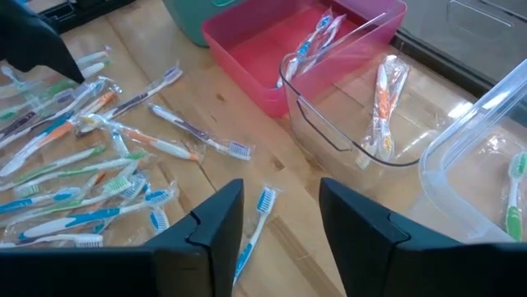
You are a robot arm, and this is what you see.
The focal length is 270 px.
Am I, at my fingertips, closer than 180 mm to the blue-bristled toothbrush at pixel [158, 197]? Answer: No
